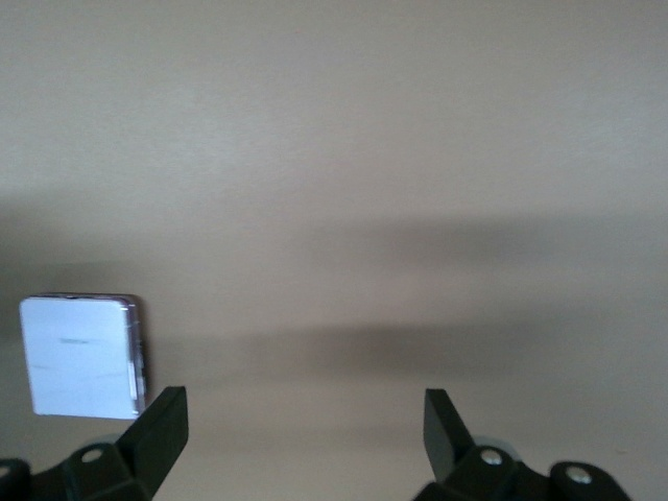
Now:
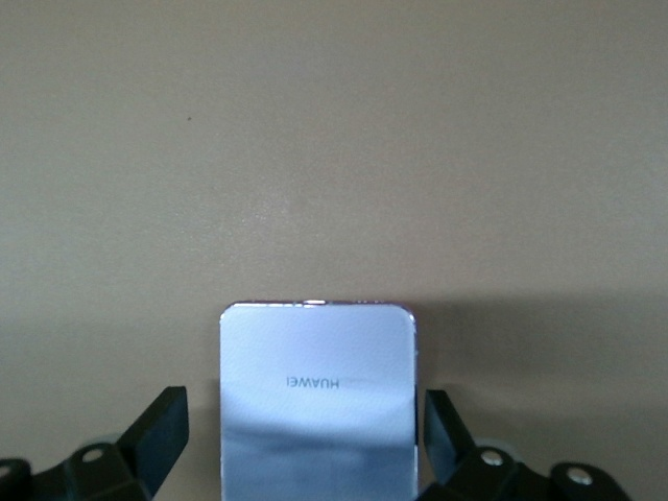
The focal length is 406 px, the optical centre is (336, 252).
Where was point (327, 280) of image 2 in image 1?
[89, 283]
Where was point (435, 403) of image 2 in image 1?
on the gripper
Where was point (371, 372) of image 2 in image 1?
[103, 338]
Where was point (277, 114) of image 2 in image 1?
[49, 180]
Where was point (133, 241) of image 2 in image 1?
out of view
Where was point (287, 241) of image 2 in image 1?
[64, 260]
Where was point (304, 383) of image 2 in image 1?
[68, 344]
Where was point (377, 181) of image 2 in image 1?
[113, 225]
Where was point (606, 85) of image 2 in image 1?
[244, 170]
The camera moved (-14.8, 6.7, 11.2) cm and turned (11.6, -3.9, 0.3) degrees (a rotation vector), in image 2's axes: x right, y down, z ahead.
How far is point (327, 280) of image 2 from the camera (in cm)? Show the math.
In image 1: (89, 283)
Lens distortion: small
Without the rotation = (89, 283) rotated by (-11.6, 3.9, -0.3) degrees = (118, 367)
Disparity in x = 118 - 327 = -209 px
Pixels from centre = 118 - 336 = -218 px
Depth = (focal length * move right - pixels from centre * move ahead) / disparity = (406 * (-14.8) - (-218) * 11.2) / (-209) = (-6008.8 - (-2441.6)) / (-209) = -3567.2 / (-209) = 17.1 cm
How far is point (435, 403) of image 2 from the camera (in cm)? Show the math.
In image 1: it moves with the camera, so can't triangulate
Depth by eye: about 13.4 cm
